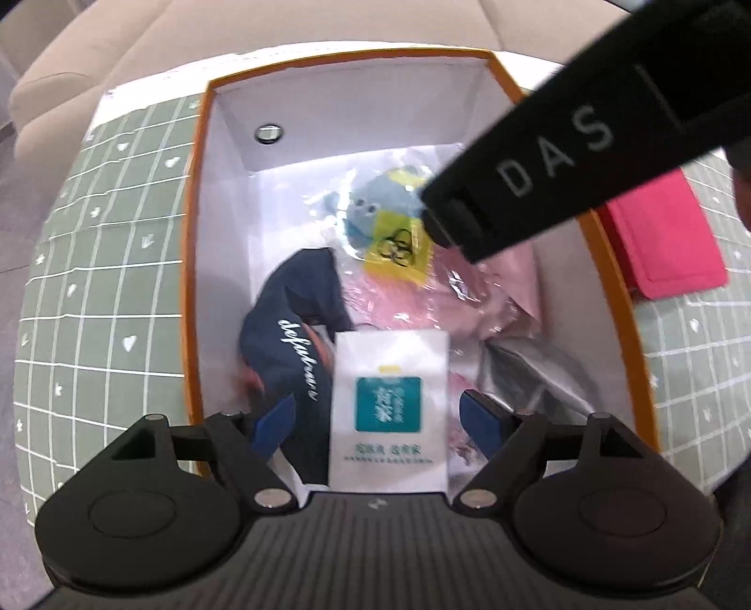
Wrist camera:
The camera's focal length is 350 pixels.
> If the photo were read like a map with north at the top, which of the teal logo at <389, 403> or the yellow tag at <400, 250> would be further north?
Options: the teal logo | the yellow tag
the yellow tag
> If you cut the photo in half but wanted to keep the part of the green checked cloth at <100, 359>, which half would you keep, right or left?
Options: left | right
left
